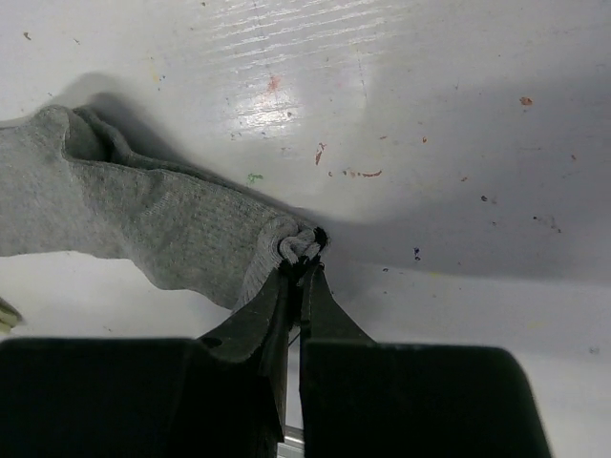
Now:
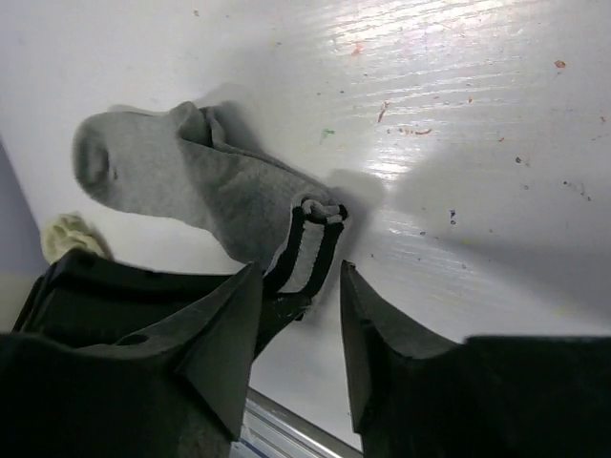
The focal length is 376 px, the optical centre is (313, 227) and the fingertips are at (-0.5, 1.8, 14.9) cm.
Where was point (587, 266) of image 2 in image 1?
[559, 288]
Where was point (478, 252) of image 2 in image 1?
[448, 282]
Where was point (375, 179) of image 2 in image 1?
[324, 222]
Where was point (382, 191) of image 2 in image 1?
[334, 232]
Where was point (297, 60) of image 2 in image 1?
[194, 97]
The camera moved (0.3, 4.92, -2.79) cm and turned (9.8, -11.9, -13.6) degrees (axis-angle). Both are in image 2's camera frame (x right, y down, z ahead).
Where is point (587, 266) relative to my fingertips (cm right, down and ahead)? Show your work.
In image 1: (559, 288)
Lens distortion: small
Without the rotation = (559, 288) rotated by (-9.8, 11.9, 13.6) degrees = (675, 458)
Shift in y = 458 - 266 = 192 px
Pixels from centre = 458 - 227 = 231 px
Depth = (focal length * move down - pixels from centre * move ahead) / shift = (376 * 4.92 - 231 * (-2.79)) / 192 = (1849.92 - (-644.49)) / 192 = 2494.41 / 192 = 13.0 cm
Right of the camera = (x - centre x) * depth / focal length = (587 - 313) * 13.0 / 376 = 9.5 cm
Down from the camera = (y - centre y) * depth / focal length = (266 - 227) * 13.0 / 376 = 1.3 cm
From the fingertips = (right, down, depth) - fingertips = (9.5, 1.3, 13.0) - (-0.5, 1.8, 14.9) = (10.0, -0.5, -1.9) cm
Would the fingertips close on that exact spot? no
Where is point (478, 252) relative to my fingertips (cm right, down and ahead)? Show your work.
In image 1: (448, 282)
Lens distortion: small
Without the rotation = (448, 282) rotated by (-9.8, 11.9, 13.6) degrees = (526, 405)
Shift in y = 405 - 252 = 153 px
Pixels from centre = 405 - 227 = 178 px
Depth = (focal length * move down - pixels from centre * move ahead) / shift = (376 * 4.92 - 178 * (-2.79)) / 153 = (1849.92 - (-496.62)) / 153 = 2346.54 / 153 = 15.3 cm
Right of the camera = (x - centre x) * depth / focal length = (478 - 313) * 15.3 / 376 = 6.7 cm
Down from the camera = (y - centre y) * depth / focal length = (252 - 227) * 15.3 / 376 = 1.0 cm
From the fingertips = (right, down, depth) - fingertips = (6.7, 1.0, 15.3) - (-0.5, 1.8, 14.9) = (7.2, -0.8, 0.4) cm
Would the fingertips close on that exact spot? no
